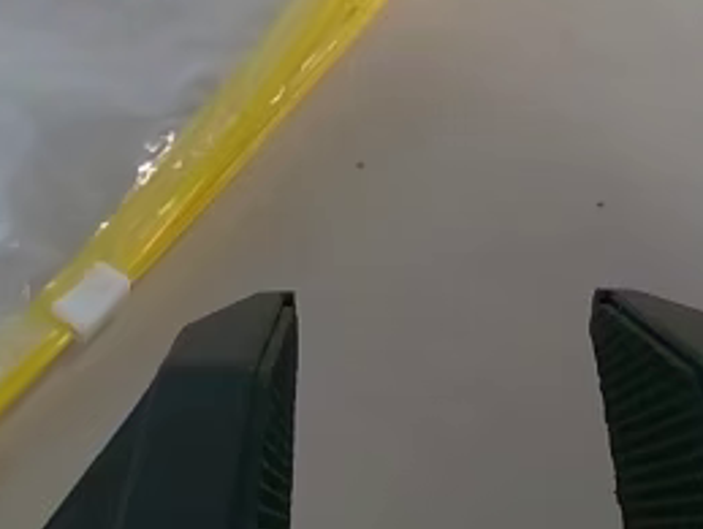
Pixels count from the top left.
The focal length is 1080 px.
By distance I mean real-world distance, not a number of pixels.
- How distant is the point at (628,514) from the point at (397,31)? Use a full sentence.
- The actual distance between the point at (397,31) and the point at (628,514) is close to 5 inches.
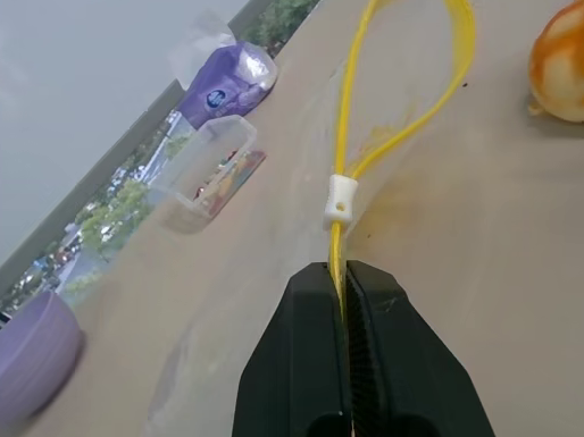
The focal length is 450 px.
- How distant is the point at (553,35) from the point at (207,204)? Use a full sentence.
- The actual distance between the point at (207,204) and the point at (553,35) is close to 11 inches.
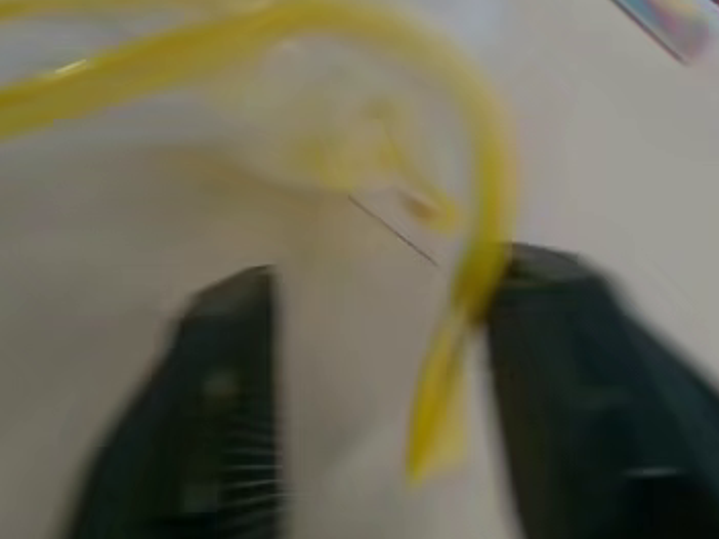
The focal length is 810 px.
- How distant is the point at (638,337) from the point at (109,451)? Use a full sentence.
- The actual distance between the point at (109,451) and the point at (638,337) is close to 2 inches.
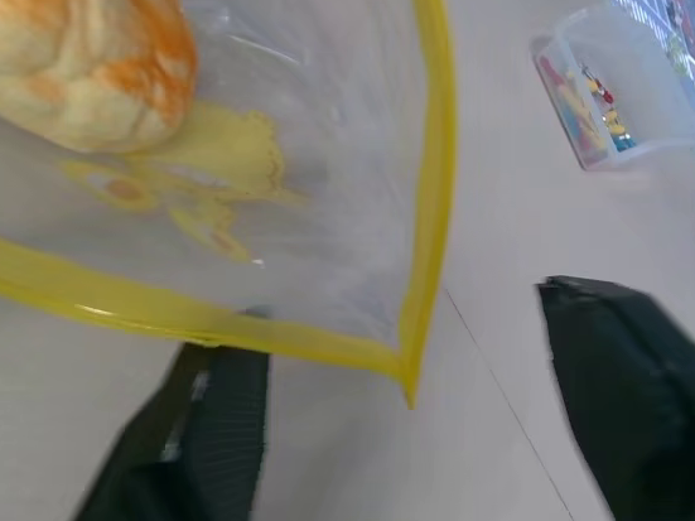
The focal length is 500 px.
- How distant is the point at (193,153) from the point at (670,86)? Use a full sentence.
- The actual distance between the point at (670,86) and the point at (193,153) is close to 13 inches.
